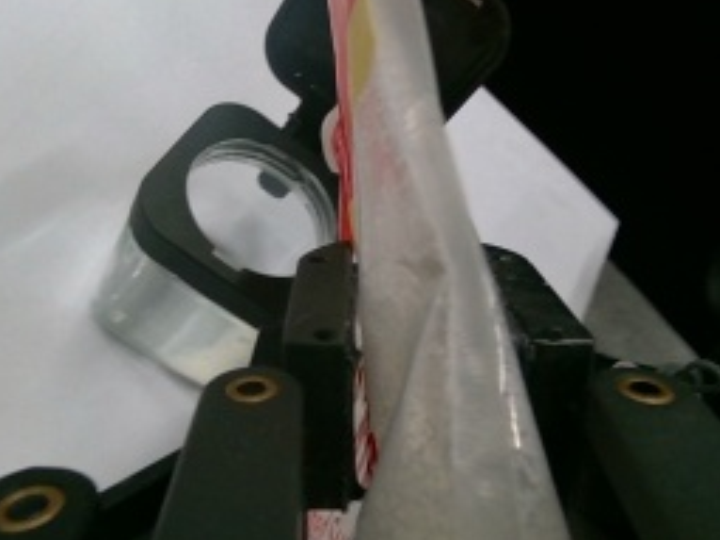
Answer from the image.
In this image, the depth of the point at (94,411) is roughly 23.2 cm.
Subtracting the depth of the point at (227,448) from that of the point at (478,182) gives 35.9 cm.
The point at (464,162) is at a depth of 42.7 cm.
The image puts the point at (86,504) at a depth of 6.0 cm.
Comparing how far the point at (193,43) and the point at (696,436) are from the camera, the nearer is the point at (696,436).
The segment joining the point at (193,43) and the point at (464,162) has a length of 19.2 cm.
